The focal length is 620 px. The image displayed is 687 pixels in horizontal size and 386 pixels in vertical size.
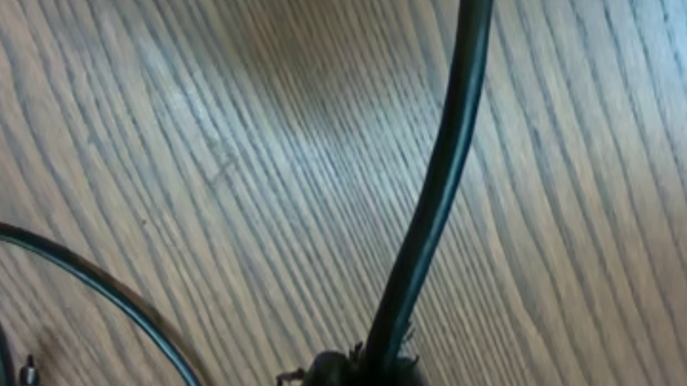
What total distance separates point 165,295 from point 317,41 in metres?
0.116

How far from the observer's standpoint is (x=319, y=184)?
0.235m

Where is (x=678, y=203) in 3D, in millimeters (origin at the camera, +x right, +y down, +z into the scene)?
(135, 4, 240)

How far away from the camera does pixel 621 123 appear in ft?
0.750

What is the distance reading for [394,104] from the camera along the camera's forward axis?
0.738 feet

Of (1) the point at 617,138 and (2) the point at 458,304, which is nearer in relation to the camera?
(1) the point at 617,138

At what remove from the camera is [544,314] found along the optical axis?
257mm

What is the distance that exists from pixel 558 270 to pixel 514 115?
0.069 m

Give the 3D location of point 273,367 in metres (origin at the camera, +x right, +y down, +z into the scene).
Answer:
(-0.028, 0.072, 0.263)

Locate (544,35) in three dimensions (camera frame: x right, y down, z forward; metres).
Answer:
(0.073, -0.057, 0.217)

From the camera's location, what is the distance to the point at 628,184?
0.237 m

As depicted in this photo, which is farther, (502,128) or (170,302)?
(170,302)

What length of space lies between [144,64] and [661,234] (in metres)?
0.210

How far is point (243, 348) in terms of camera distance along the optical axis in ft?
0.851

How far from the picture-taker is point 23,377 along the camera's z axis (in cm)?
23.7

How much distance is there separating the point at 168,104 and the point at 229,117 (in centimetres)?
2.2

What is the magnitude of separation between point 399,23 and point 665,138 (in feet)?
0.370

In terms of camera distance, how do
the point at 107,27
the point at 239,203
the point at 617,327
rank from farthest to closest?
1. the point at 617,327
2. the point at 239,203
3. the point at 107,27

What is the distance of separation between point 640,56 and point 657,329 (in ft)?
0.393

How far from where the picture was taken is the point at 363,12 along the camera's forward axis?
0.699 ft

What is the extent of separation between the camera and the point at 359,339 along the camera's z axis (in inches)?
10.20

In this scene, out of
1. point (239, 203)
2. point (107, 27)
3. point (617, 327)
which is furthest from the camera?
point (617, 327)

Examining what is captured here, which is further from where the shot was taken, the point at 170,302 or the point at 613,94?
the point at 170,302
